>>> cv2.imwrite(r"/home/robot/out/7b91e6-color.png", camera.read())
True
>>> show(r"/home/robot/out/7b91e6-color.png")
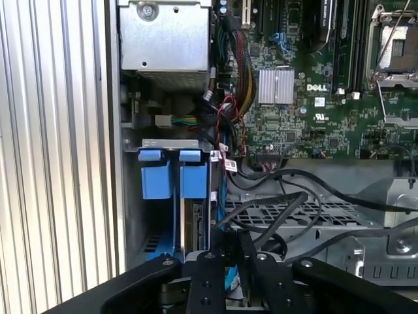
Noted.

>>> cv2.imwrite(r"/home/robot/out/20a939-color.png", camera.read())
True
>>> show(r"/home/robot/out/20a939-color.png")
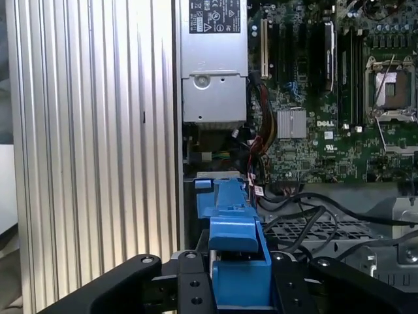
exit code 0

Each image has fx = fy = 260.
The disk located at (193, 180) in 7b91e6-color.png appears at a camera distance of 0.21m.
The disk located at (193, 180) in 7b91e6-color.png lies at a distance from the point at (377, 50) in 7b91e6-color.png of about 0.30m.
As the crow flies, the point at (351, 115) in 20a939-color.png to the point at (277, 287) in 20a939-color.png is 0.36m.
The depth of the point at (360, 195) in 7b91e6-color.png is 0.31m.
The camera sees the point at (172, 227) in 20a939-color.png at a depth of 0.43m.
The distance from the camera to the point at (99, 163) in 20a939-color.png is 0.42m.
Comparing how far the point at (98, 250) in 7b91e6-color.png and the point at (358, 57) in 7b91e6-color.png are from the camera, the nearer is the point at (358, 57) in 7b91e6-color.png.
